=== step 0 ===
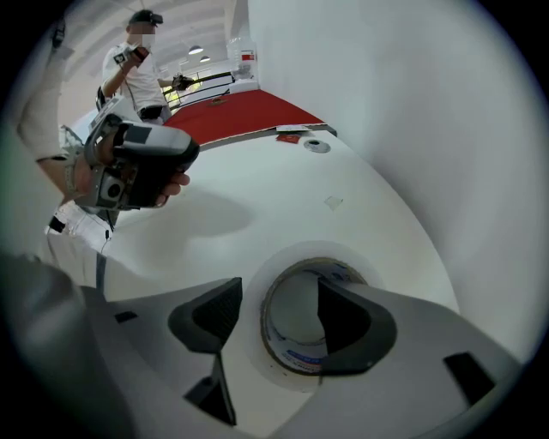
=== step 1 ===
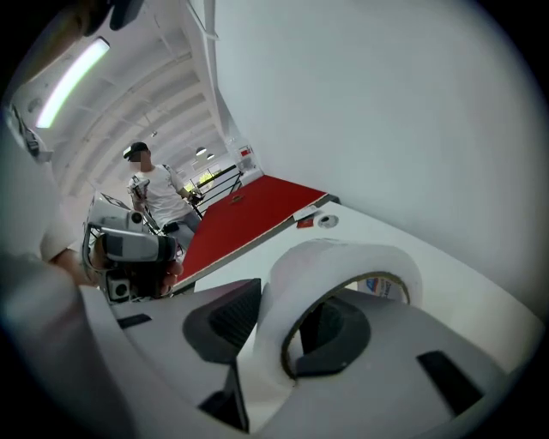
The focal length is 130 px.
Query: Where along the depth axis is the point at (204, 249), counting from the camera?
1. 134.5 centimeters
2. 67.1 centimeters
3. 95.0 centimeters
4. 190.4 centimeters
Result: 2
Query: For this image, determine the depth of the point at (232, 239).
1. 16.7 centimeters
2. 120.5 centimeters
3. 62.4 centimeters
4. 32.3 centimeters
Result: 3
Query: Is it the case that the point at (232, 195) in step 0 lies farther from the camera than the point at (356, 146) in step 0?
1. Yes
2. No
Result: 2
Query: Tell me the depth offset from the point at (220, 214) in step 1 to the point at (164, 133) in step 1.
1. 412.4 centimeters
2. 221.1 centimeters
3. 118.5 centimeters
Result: 2
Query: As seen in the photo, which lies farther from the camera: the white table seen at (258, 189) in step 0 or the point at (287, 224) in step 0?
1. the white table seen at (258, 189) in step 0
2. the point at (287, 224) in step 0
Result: 1
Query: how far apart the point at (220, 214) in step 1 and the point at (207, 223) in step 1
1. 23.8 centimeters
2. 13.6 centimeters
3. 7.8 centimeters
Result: 2
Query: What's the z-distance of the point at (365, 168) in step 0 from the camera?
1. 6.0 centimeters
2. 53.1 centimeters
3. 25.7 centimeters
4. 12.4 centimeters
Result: 3
